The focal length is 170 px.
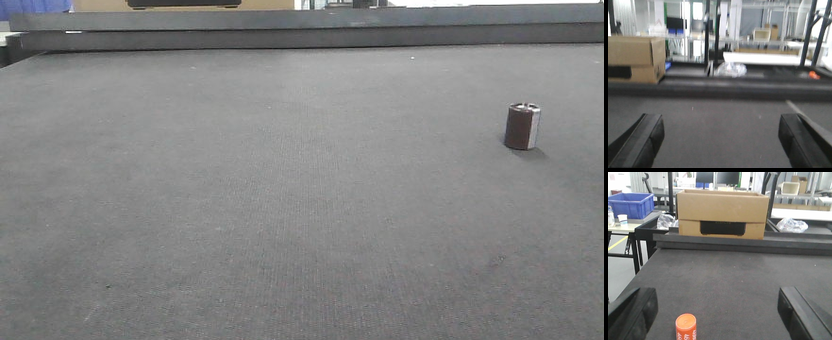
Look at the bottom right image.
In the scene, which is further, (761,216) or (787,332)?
(761,216)

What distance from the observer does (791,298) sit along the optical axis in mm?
92

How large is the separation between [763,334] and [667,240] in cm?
67.1

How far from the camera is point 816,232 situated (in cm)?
164.6

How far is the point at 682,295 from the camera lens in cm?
57.9

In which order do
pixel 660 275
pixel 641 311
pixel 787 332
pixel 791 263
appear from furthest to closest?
pixel 791 263
pixel 660 275
pixel 787 332
pixel 641 311

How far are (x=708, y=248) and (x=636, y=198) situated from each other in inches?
52.57

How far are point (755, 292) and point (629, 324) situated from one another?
57.1 centimetres

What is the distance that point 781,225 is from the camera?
1.703m

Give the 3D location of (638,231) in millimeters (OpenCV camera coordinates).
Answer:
(-619, -140, 1406)

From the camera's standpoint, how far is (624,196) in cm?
186.7

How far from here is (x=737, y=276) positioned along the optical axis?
0.695 meters

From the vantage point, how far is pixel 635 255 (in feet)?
5.064

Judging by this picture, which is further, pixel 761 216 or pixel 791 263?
pixel 761 216

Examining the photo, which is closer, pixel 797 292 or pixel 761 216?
pixel 797 292

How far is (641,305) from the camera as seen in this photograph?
89mm

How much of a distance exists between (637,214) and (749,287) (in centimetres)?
133.4

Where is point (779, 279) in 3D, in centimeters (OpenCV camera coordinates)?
(25.0, 12.1, 68.8)

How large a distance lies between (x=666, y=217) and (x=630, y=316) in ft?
4.898

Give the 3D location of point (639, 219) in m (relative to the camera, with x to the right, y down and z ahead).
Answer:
(-0.689, -0.268, 1.602)

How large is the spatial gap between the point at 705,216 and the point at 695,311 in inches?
21.23

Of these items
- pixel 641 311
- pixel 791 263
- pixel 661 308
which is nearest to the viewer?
pixel 641 311

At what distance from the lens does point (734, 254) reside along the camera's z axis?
0.865 m
